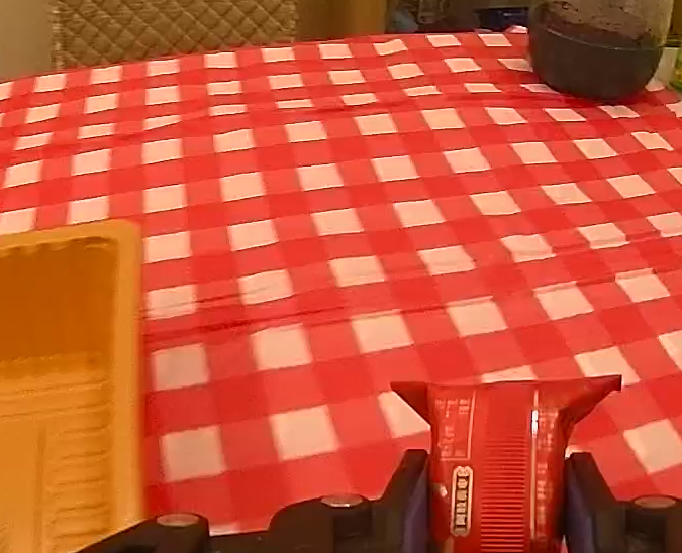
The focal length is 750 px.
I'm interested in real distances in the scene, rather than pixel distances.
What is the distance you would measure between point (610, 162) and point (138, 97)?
0.40m

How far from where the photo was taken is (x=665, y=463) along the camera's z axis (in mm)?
336

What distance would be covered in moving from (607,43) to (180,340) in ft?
1.42

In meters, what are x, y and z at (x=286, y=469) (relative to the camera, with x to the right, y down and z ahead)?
(-0.027, 0.089, 0.343)

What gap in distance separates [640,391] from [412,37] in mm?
475

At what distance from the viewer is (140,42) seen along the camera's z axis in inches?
47.77

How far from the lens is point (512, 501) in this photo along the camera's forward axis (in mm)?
130

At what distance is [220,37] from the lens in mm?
1238

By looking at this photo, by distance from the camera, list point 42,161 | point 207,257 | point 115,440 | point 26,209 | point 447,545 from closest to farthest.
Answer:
point 447,545
point 115,440
point 207,257
point 26,209
point 42,161

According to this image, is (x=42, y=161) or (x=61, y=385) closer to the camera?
(x=61, y=385)

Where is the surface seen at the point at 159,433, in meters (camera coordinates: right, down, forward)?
(-0.091, 0.075, 0.357)

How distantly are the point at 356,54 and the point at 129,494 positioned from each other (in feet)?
1.76

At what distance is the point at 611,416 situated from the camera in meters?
0.36

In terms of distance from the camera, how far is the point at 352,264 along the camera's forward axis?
0.45m

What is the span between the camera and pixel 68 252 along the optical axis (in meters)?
0.37

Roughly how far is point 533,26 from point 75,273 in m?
0.46

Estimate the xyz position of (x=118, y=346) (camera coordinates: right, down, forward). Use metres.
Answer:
(-0.096, 0.029, 0.313)

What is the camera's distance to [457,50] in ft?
2.33

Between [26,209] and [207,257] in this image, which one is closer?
[207,257]

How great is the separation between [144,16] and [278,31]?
9.18 inches

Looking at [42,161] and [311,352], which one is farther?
[42,161]

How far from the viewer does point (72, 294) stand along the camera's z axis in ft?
1.24

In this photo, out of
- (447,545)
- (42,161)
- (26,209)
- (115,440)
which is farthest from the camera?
(42,161)
